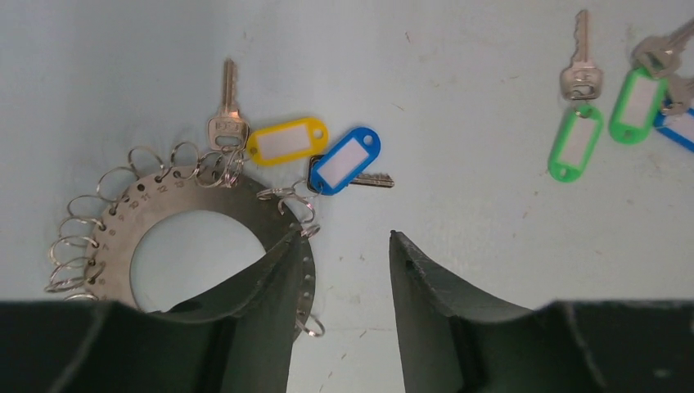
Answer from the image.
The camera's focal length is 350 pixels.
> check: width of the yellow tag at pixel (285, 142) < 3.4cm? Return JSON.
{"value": true}
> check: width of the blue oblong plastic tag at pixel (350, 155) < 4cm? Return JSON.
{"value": true}
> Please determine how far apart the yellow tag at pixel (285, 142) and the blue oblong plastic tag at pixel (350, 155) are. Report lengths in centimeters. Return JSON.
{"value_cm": 4.0}
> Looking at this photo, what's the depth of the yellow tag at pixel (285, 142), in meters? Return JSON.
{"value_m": 0.212}
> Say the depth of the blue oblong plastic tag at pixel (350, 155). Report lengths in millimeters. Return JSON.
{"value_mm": 213}
